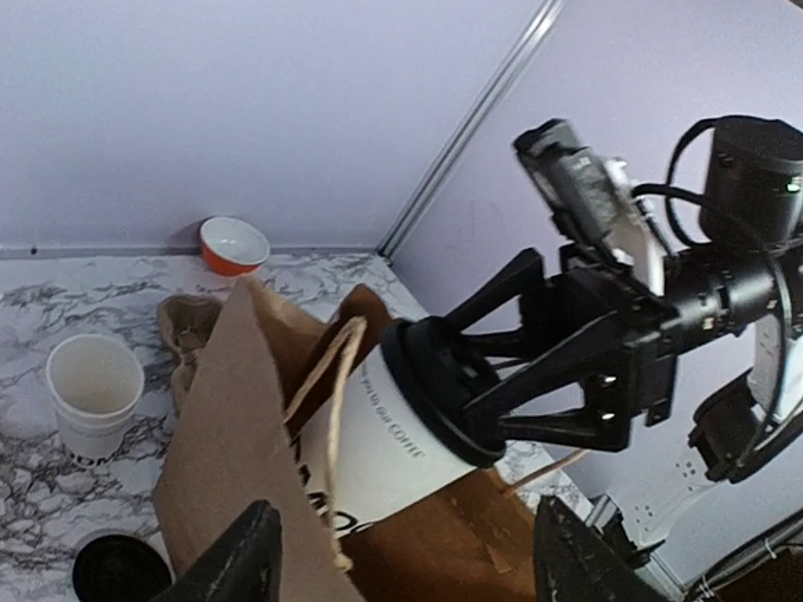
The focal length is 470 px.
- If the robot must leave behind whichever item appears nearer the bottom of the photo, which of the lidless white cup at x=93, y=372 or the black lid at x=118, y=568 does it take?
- the lidless white cup
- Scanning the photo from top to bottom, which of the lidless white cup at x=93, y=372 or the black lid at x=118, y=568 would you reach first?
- the lidless white cup
